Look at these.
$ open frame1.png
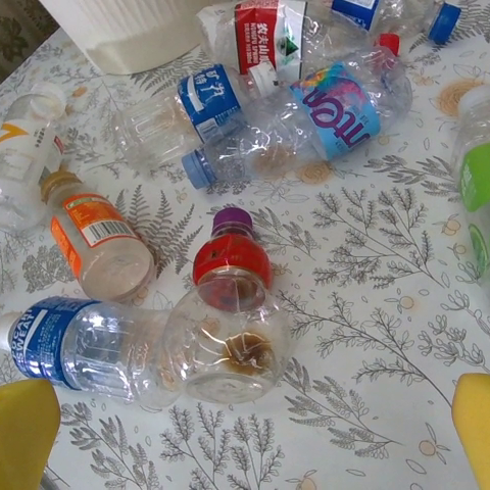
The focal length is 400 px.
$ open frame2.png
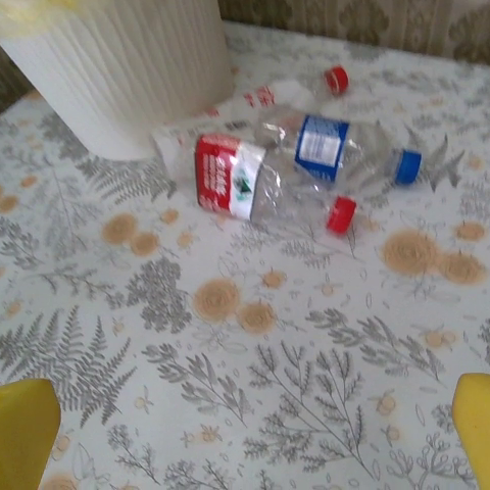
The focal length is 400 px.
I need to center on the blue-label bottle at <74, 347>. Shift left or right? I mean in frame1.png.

I'd say left.

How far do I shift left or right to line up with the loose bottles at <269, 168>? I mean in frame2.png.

18 mm to the right or so.

